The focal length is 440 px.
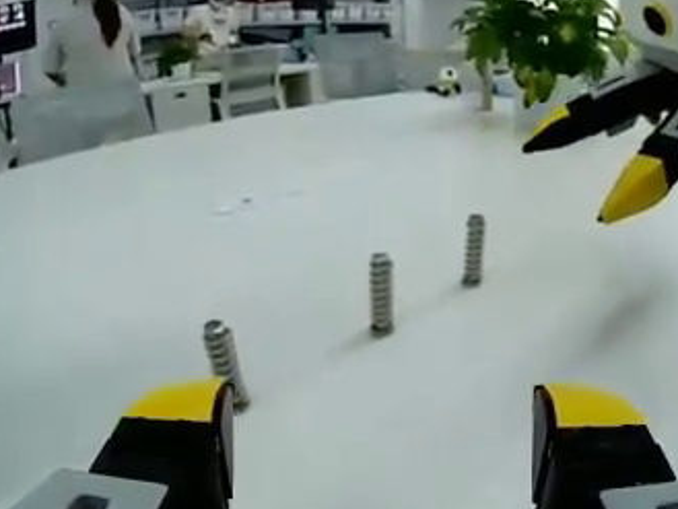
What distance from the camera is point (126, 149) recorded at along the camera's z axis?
882mm

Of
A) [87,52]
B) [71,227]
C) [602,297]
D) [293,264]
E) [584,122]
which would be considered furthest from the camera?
[87,52]

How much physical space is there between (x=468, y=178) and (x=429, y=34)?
260.99 inches

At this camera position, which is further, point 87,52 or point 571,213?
point 87,52

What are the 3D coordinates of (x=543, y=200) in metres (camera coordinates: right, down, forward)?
(0.247, -0.060, 0.485)

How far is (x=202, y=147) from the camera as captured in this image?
2.761ft

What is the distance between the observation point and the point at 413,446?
0.685 ft

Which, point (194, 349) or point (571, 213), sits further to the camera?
point (571, 213)

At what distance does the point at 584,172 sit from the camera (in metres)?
0.569

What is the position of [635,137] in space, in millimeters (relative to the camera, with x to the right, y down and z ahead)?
(645, -238, 764)

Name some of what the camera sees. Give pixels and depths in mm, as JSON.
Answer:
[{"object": "pins", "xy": [378, 295], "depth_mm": 279}]

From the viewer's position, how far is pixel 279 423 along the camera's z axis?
0.230 metres

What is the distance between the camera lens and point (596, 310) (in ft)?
0.942

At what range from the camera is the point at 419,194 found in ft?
1.747

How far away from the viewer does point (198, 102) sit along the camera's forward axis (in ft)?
8.679

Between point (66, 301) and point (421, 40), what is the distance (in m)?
6.901

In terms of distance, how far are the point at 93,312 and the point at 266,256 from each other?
0.558ft

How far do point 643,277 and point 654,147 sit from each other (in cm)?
16.1
